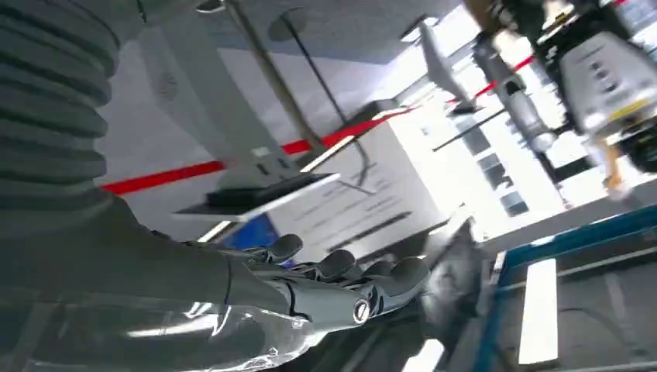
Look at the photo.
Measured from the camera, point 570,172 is 5.65 meters away.
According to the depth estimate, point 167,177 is 0.91 meters from the camera.
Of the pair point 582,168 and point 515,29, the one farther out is point 582,168.
